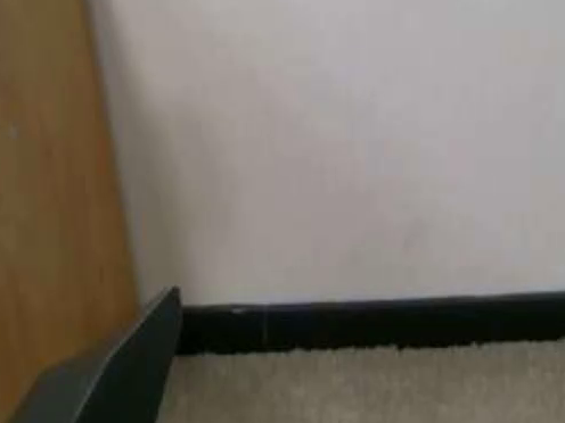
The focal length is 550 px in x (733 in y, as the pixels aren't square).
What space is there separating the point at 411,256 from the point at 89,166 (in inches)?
14.12

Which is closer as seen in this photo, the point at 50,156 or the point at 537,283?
the point at 50,156

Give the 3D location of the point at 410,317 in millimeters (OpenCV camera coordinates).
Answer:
(158, 98, 664)

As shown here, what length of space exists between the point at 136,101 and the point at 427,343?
40.1cm

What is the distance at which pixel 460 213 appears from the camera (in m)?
0.61

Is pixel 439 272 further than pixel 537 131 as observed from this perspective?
Yes

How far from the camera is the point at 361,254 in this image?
2.139ft

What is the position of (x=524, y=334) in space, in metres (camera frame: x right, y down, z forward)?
(0.299, 0.115, 0.649)

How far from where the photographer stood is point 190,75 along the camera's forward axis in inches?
24.02

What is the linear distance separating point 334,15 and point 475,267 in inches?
10.95

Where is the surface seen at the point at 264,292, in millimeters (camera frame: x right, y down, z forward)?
(-18, 74, 688)

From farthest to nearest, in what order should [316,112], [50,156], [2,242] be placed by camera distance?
[316,112]
[50,156]
[2,242]

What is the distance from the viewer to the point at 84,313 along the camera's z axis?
58.9cm

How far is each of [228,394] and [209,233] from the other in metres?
0.14

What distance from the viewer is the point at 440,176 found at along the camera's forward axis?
603 millimetres

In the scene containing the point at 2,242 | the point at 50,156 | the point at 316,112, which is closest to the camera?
the point at 2,242

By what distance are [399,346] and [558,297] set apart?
0.20 m

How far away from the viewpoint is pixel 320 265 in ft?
2.18

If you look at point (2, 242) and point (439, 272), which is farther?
point (439, 272)

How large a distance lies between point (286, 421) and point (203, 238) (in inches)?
7.35

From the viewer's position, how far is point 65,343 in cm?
55.4

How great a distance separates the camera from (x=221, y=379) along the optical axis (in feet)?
2.25

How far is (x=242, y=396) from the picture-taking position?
0.66 metres
